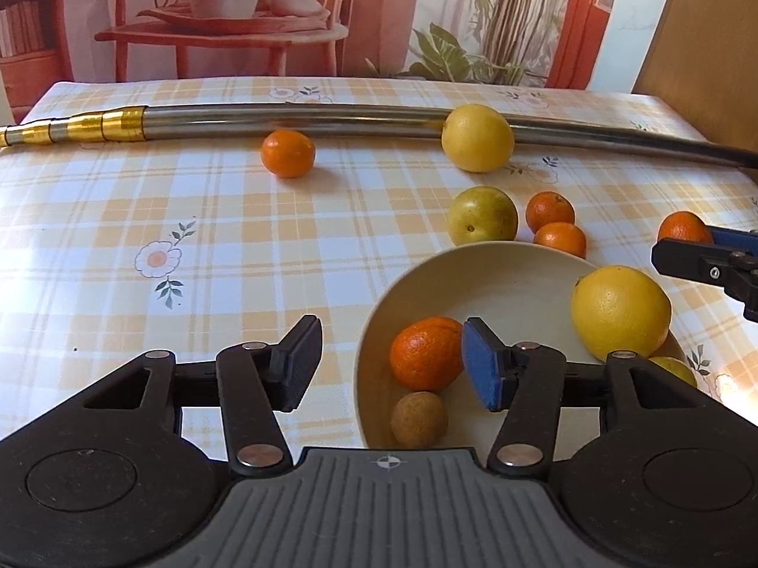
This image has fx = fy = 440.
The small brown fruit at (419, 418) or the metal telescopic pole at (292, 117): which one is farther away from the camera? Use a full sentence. Comparing the metal telescopic pole at (292, 117) and the small brown fruit at (419, 418), the more distant object is the metal telescopic pole.
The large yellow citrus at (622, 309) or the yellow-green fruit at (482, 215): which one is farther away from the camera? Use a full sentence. Comparing the yellow-green fruit at (482, 215) and the large yellow citrus at (622, 309), the more distant object is the yellow-green fruit.
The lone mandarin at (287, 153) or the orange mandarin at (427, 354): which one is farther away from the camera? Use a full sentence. Comparing the orange mandarin at (427, 354) and the lone mandarin at (287, 153), the more distant object is the lone mandarin.
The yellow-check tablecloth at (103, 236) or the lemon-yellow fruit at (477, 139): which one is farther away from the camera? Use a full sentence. Comparing the lemon-yellow fruit at (477, 139) and the yellow-check tablecloth at (103, 236), the more distant object is the lemon-yellow fruit.
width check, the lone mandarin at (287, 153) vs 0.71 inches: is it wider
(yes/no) yes
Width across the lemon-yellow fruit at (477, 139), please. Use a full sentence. The width across the lemon-yellow fruit at (477, 139) works out to 2.4 inches.
